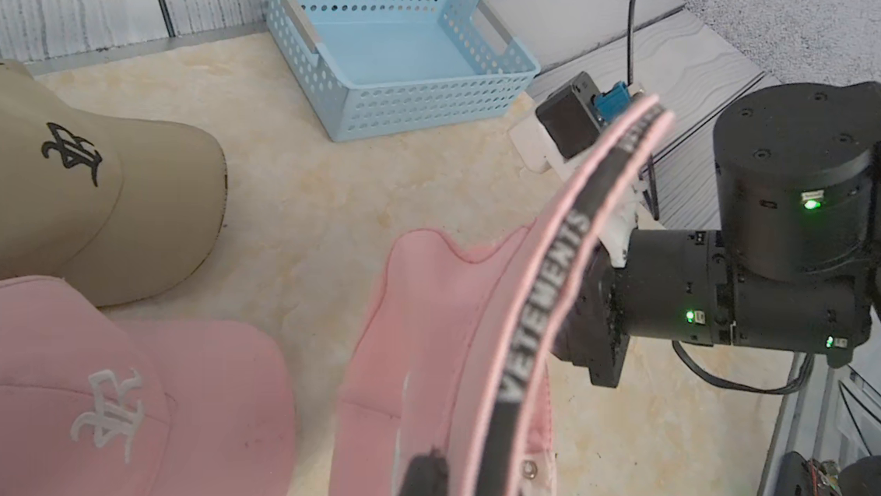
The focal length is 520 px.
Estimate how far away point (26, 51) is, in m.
0.459
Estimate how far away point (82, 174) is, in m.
0.356
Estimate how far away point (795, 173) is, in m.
0.189
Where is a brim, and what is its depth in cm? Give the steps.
Position in the image: (153, 241)
Edge pixels: (128, 302), (166, 123)
Span in pixels = √((166 - 128)² + (302 - 123)²) = 183 px
Real span ≈ 14.3 cm
Distance = focal length · real span / span in pixels = 520 · 14.3 / 183 = 40.6 cm
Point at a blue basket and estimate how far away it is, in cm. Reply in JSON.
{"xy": [397, 57], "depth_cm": 68.1}
